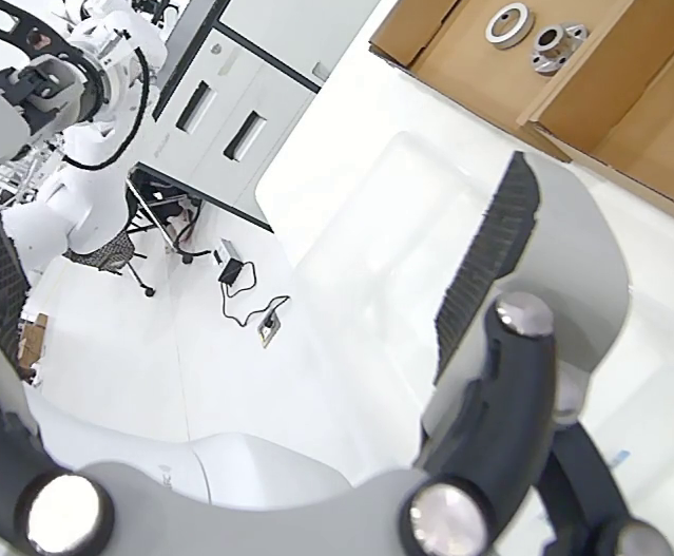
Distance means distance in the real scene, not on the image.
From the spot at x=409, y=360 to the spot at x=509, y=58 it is 33.0 centimeters.
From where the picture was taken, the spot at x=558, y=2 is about 50.3 centimeters away.
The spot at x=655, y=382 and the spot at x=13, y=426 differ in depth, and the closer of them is the spot at x=13, y=426.
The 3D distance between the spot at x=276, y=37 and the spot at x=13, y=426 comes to 101.1 centimeters.
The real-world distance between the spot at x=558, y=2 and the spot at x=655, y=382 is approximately 37.5 centimeters.
